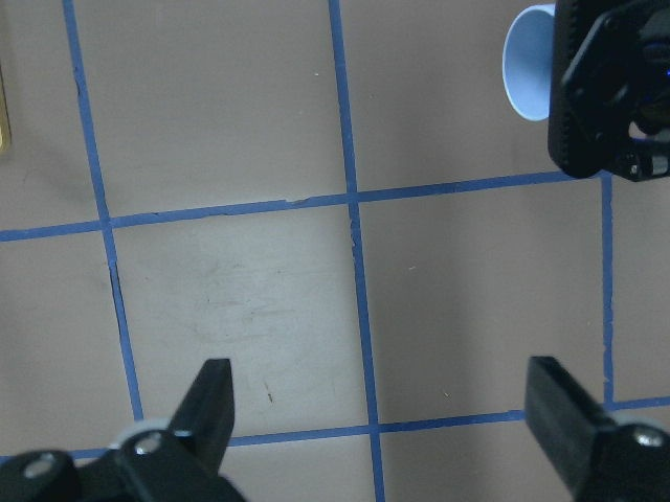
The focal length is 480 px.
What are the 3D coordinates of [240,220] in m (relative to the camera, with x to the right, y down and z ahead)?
(-0.095, -0.029, 0.461)

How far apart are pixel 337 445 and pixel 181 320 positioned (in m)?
0.197

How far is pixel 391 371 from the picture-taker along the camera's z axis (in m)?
0.474

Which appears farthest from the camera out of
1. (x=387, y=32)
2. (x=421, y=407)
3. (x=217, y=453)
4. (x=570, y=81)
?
(x=421, y=407)

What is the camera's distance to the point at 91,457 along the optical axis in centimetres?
48.5

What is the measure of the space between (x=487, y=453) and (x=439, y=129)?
321mm

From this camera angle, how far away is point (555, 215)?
1.505ft

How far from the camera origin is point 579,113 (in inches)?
8.76

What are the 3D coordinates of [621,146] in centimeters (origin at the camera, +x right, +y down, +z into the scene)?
(13.7, -5.0, 23.5)

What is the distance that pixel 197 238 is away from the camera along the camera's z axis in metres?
0.463

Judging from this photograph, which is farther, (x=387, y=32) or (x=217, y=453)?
(x=387, y=32)

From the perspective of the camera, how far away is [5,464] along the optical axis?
8.9 centimetres

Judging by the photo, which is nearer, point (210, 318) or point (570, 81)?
point (570, 81)

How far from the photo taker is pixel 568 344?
46.9 cm

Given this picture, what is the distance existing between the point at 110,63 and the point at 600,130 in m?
0.417

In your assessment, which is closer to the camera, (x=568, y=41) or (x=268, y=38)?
(x=568, y=41)

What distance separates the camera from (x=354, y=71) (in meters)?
0.447

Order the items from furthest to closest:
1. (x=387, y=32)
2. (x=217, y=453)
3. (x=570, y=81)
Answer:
(x=387, y=32)
(x=570, y=81)
(x=217, y=453)

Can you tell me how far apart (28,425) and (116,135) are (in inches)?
11.91

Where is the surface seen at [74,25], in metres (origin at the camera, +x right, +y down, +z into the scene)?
(-0.244, -0.207, 0.444)

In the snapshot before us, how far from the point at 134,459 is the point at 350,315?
1.258ft

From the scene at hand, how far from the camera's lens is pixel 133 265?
46.6 cm

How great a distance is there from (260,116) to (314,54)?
0.248 ft
